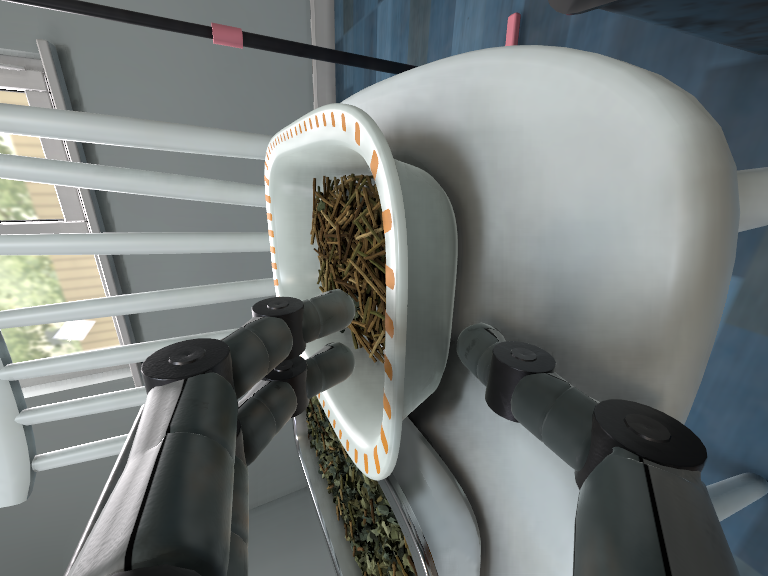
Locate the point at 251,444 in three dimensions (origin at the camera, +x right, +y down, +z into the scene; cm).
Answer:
(-3.6, 4.2, 8.7)

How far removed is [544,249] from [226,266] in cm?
160.4

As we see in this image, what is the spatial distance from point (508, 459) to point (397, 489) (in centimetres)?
5.5

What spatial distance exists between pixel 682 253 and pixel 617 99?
46 millimetres

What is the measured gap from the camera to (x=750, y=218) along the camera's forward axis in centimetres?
17.0

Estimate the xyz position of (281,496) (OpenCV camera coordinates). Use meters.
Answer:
(-0.678, 1.380, 2.133)

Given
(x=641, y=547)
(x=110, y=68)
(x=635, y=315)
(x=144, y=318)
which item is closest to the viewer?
(x=641, y=547)

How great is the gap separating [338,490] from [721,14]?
518 millimetres

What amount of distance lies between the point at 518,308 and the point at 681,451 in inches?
2.75

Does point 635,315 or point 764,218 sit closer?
point 635,315

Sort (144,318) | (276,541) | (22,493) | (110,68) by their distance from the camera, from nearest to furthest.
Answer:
(22,493), (110,68), (144,318), (276,541)

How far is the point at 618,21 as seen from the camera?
0.47m

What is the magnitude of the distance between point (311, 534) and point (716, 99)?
95.98 inches

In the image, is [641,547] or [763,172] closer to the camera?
[641,547]

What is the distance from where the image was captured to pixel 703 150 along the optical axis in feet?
0.26

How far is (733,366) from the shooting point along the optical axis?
1.350 ft

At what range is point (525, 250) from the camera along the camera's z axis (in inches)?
4.87

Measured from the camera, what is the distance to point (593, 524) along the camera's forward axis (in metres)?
0.06

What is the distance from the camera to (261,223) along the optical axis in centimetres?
151.5

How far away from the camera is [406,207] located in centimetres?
12.1

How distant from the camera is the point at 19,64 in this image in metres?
1.08

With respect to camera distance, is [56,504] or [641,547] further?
[56,504]

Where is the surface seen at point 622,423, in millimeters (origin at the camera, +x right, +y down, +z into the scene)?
(54, 30, 72)
